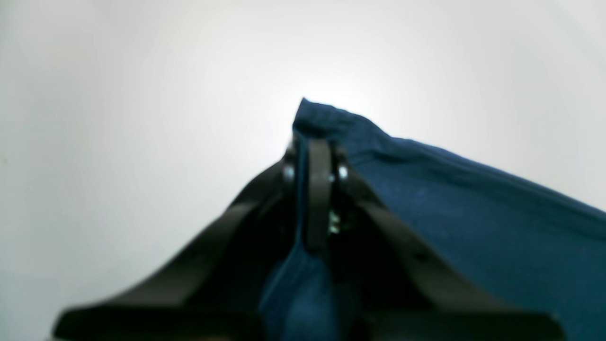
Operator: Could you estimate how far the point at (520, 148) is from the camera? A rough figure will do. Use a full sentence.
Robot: The distance from the camera to the point at (520, 148) is 14 centimeters.
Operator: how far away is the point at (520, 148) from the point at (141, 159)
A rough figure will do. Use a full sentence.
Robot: The point at (520, 148) lies at a distance from the point at (141, 159) of about 21 centimeters.
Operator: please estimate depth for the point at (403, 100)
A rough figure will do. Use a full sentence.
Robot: The camera sees the point at (403, 100) at a depth of 15 centimeters.
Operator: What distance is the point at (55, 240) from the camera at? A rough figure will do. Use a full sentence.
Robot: Measured from the camera, the point at (55, 240) is 13 centimeters away.
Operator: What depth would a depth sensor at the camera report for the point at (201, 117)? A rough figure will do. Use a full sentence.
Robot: The z-distance from the camera to the point at (201, 117) is 15 centimeters.
